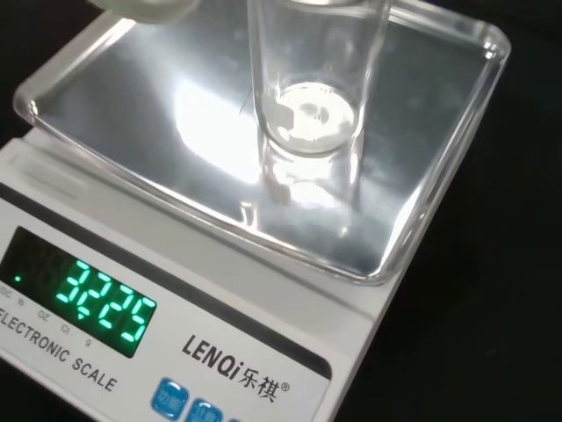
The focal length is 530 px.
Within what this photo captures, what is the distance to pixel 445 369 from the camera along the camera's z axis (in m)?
0.260

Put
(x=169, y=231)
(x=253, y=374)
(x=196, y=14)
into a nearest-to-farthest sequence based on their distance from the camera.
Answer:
(x=253, y=374) → (x=169, y=231) → (x=196, y=14)

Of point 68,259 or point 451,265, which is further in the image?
point 451,265

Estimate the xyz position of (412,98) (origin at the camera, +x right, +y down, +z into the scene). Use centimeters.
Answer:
(5.9, -5.3, 24.9)

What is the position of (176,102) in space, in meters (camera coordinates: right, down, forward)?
(-0.049, -0.050, 0.247)

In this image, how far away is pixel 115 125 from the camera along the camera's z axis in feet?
0.783

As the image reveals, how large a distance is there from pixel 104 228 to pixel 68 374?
6.3 cm

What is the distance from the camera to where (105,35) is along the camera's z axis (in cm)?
26.1

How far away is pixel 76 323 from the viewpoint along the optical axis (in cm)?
23.0

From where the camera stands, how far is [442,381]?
0.257 meters

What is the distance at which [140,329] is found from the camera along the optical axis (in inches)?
8.78

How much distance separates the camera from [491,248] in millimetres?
291

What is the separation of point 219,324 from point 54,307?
0.075 metres

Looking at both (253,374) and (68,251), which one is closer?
(253,374)

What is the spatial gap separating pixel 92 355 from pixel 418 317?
155mm

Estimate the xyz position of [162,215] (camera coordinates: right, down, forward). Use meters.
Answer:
(-0.053, 0.002, 0.234)

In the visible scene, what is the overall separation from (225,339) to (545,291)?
0.562 feet

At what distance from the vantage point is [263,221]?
0.216 m

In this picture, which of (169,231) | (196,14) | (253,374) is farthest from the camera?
(196,14)

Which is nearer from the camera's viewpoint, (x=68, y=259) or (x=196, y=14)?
(x=68, y=259)

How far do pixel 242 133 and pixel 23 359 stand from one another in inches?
5.35

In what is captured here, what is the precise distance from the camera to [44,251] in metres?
0.237

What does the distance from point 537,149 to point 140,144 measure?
0.231 metres
